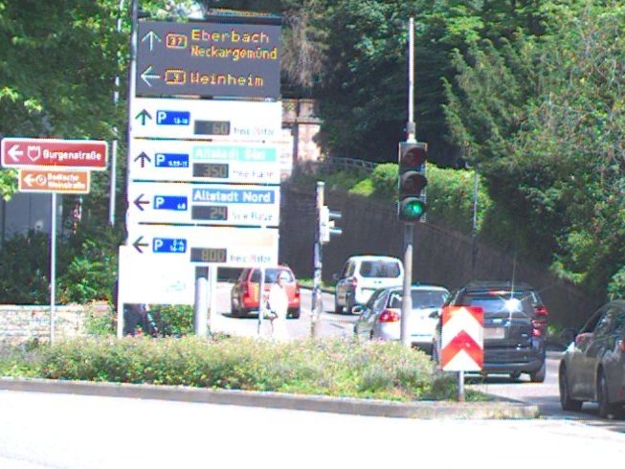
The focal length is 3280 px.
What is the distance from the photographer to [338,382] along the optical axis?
41.7 metres

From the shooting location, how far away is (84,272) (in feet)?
224

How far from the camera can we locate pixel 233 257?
151 ft

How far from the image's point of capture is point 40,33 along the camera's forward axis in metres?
65.2

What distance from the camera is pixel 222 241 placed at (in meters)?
46.4

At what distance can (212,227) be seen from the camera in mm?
46324

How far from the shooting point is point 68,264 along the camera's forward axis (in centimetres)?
6835
